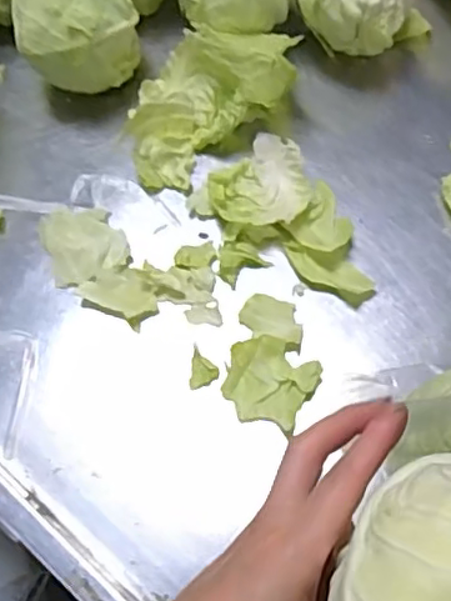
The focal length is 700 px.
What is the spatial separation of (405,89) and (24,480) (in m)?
0.52

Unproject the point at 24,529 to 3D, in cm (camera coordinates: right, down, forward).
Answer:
(-14.5, 16.9, 53.3)

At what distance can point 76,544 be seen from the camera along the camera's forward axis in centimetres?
54.4

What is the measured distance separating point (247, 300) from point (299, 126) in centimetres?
20.6

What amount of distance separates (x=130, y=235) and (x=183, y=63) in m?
0.18

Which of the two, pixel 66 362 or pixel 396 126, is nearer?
pixel 66 362

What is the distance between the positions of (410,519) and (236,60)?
0.51 m

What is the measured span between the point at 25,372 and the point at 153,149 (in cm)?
23.3

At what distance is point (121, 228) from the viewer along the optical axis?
0.68 meters

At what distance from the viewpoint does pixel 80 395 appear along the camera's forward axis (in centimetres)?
60.6

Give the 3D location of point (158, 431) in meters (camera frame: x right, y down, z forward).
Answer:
(-0.053, 0.109, 0.587)

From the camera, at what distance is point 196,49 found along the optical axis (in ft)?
2.25

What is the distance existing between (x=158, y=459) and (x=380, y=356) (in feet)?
0.67

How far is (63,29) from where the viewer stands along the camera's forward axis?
672 mm

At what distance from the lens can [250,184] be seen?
26.25 inches

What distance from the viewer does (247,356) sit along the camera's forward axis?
1.957 feet

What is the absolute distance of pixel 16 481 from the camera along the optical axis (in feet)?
1.87

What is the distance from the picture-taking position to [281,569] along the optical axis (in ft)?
0.89

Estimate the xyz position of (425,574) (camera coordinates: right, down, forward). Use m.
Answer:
(0.066, 0.091, 0.219)
